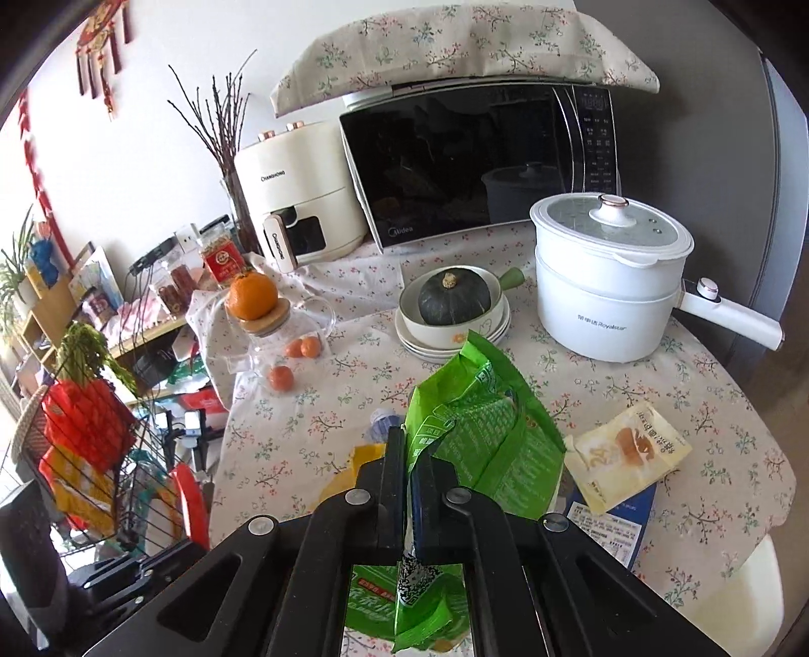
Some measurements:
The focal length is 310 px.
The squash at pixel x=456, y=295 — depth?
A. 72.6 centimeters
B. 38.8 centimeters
B

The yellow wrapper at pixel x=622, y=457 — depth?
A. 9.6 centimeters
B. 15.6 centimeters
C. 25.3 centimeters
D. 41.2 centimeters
C

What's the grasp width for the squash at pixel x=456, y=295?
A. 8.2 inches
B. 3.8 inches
B

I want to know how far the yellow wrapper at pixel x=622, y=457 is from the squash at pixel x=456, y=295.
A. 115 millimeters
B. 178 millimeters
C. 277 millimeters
C

